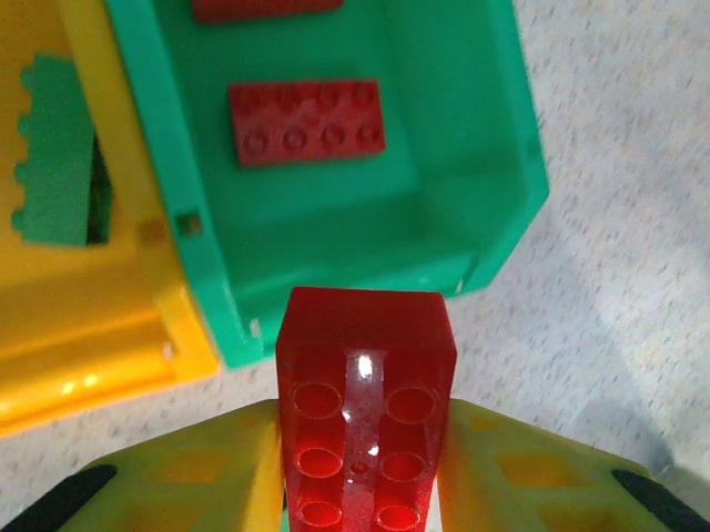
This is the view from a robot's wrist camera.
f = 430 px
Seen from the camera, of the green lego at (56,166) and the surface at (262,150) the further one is the surface at (262,150).
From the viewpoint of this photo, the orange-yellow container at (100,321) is 6.9 in away.
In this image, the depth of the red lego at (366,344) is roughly 2.9 in.
